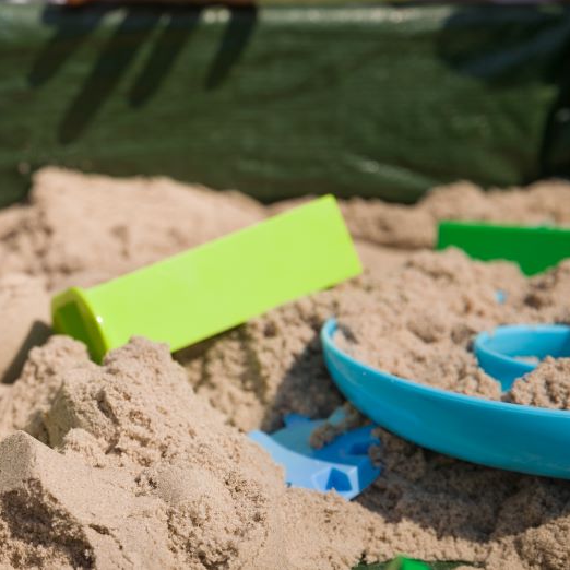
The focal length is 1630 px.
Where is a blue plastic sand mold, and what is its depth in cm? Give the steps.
Pixel: (324, 461)
Endpoints: (250, 436), (378, 473)
Span in the image = sqrt((378 - 250)^2 + (473 - 436)^2) = 133 px
True span: about 4.7 cm
Depth = focal length * true span / span in the image = 1630 * 4.7 / 133 = 57.6 cm
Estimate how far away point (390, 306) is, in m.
0.615
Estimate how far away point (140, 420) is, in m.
0.527
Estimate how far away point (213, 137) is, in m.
0.802
